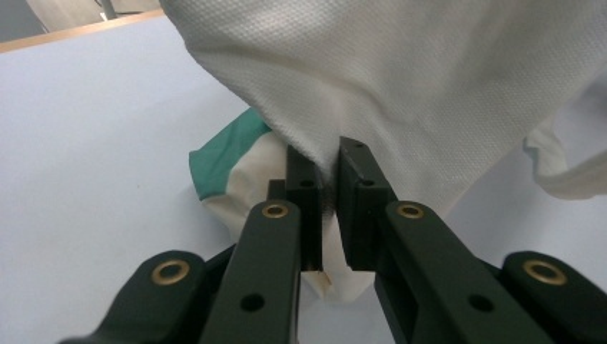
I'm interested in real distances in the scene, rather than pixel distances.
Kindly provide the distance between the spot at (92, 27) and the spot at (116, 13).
It comes to 166.4 cm.
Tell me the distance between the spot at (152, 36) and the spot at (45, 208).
Straight line: 23.7 cm.
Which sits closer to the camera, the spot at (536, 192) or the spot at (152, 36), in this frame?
That's the spot at (536, 192).
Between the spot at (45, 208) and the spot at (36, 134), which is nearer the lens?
Going with the spot at (45, 208).
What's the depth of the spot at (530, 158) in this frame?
The camera is 28.4 cm from the spot at (530, 158).
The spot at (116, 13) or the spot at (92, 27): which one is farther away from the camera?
The spot at (116, 13) is further away.
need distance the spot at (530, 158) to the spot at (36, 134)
They're about 42.6 cm apart.
